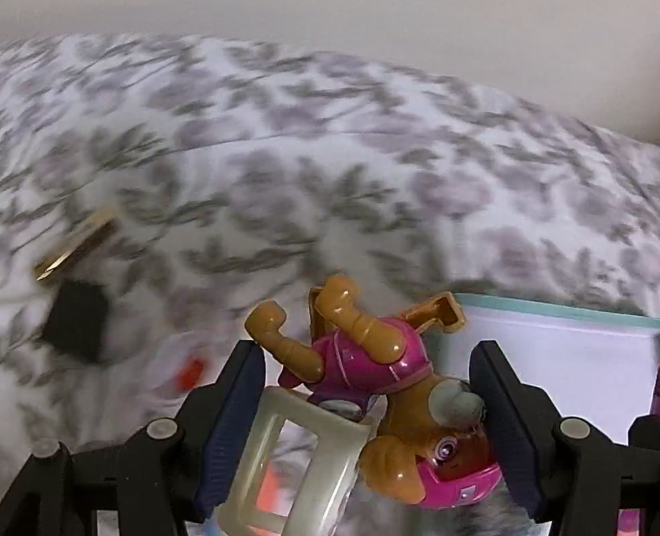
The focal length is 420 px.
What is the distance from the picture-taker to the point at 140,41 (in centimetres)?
39.9

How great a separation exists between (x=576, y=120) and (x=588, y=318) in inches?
9.98

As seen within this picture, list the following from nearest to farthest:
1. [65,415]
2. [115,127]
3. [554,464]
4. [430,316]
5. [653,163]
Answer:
[554,464] < [430,316] < [65,415] < [115,127] < [653,163]

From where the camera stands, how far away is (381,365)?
10.7cm

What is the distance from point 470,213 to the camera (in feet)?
1.071

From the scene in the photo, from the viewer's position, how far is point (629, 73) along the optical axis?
343 millimetres

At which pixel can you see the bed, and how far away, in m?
(110, 130), 0.340 m

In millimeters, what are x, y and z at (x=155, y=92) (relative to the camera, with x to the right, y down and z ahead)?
(-178, -171, 362)

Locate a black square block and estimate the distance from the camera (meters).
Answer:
(77, 322), 0.240 meters

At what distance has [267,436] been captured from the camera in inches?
4.38

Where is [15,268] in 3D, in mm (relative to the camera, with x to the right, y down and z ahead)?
(-267, 5, 277)

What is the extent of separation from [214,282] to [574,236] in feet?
1.003

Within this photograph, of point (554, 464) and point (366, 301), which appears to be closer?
point (554, 464)

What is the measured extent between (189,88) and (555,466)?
0.413 metres

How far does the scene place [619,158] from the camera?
376mm

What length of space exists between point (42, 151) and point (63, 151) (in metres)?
0.029

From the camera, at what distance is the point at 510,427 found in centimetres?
8.0

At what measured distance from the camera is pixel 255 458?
111 millimetres

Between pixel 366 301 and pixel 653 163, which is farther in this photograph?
pixel 653 163
